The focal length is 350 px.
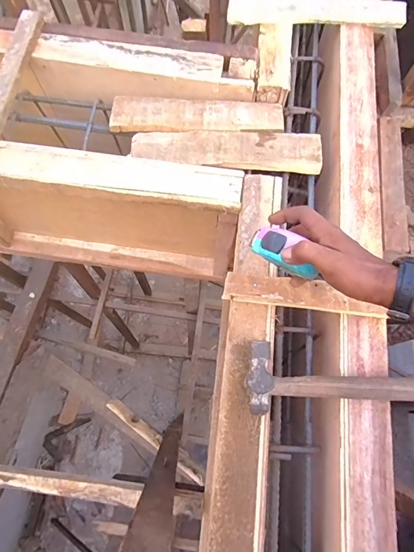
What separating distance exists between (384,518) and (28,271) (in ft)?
6.783

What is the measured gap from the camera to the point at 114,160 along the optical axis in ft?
2.001

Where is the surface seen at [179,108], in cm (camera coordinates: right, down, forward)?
(-5.2, -32.0, 66.6)

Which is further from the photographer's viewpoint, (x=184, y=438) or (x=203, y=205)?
(x=184, y=438)

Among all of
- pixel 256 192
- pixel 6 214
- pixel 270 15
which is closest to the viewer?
pixel 256 192

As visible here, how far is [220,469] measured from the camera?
0.455 meters

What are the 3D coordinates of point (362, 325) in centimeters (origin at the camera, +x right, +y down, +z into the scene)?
(22.8, 7.3, 51.0)

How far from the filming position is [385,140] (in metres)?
1.093

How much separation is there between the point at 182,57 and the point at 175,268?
1.565 ft

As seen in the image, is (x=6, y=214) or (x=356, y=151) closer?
(x=356, y=151)

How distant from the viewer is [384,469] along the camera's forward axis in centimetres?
45.4

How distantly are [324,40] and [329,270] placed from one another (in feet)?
2.148

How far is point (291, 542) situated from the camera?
586 mm

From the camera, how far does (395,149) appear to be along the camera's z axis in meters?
1.074

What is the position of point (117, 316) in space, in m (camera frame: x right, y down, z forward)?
(-0.605, 0.276, 2.343)

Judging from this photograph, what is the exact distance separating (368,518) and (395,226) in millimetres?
780

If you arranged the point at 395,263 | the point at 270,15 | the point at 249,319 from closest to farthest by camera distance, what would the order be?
the point at 395,263
the point at 249,319
the point at 270,15

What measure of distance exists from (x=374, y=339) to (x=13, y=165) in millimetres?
650

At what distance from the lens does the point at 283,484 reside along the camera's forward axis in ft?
2.082

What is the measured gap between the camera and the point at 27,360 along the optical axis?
171.5cm

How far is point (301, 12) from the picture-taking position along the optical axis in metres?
0.699

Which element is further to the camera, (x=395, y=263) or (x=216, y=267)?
(x=216, y=267)

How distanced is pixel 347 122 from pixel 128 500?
863 millimetres
